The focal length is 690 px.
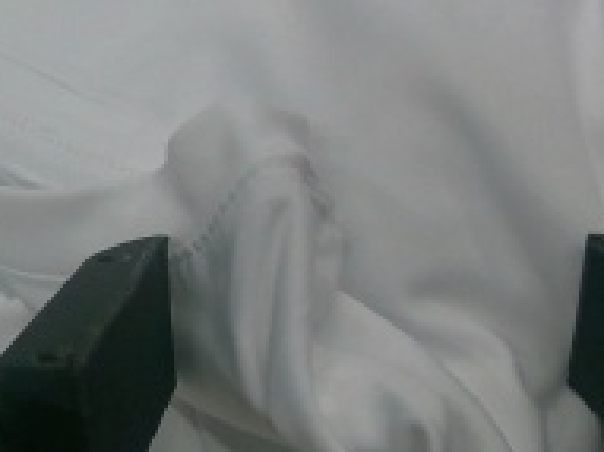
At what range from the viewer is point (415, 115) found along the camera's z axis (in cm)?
11.7

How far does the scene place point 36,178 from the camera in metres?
0.12

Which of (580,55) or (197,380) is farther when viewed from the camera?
(580,55)

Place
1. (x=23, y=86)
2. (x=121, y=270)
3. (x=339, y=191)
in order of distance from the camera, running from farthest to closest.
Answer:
(x=23, y=86), (x=339, y=191), (x=121, y=270)

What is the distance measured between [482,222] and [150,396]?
0.176ft

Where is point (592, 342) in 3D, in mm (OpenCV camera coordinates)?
(38, 15, 88)

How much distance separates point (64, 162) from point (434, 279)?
0.07 metres

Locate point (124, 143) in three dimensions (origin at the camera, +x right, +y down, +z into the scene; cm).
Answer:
(-3.3, -1.5, 13.0)

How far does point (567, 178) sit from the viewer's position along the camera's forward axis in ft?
0.34

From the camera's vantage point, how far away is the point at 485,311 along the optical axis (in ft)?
0.32

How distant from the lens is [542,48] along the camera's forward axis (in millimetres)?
121

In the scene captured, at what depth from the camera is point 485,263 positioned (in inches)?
3.93

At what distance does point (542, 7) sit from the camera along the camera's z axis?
0.420ft

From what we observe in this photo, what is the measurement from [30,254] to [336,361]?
0.06 metres

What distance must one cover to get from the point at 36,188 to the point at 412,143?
6.7cm

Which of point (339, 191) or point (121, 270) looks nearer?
point (121, 270)

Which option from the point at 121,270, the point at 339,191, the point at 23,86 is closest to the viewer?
the point at 121,270

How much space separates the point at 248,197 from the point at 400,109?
3.8 centimetres

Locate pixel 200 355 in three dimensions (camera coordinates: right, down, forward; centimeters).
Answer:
(-1.4, 1.8, 9.7)

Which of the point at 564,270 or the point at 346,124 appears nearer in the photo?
the point at 564,270

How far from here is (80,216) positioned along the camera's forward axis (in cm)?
11.5

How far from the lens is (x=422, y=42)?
4.91 inches
